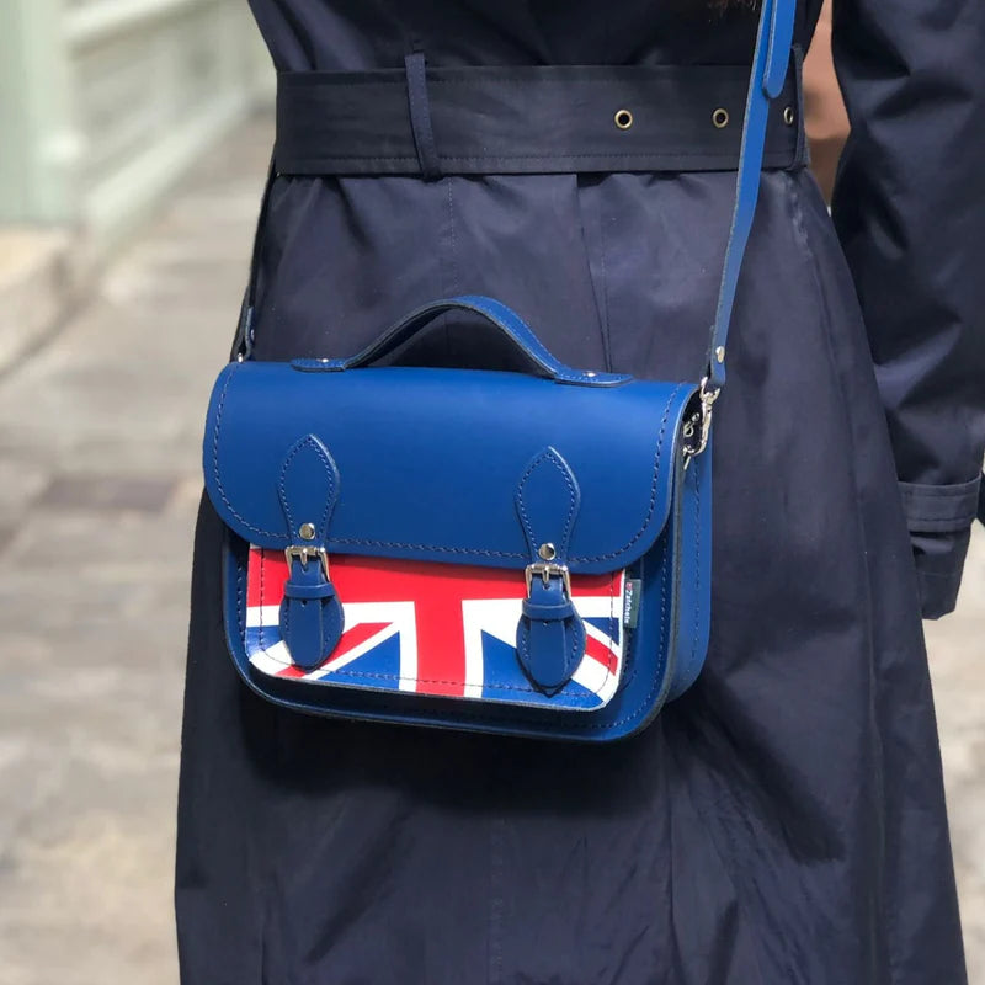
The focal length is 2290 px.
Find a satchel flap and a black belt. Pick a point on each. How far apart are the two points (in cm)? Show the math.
Satchel flap: at (441, 462), depth ≈ 112.3 cm
Black belt: at (527, 122), depth ≈ 113.6 cm
Difference in the image plane ≈ 17.4 cm
Depth difference = 113.6 - 112.3 = 1.3 cm
Distance = sqrt(difference in the image plane^2 + depth difference^2) = sqrt(17.4^2 + 1.3^2) = 17.4 cm
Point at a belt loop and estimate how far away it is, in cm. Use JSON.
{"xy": [421, 116], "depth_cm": 113.8}
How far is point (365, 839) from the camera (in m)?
1.216
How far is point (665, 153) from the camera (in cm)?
114.6
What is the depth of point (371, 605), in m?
1.157
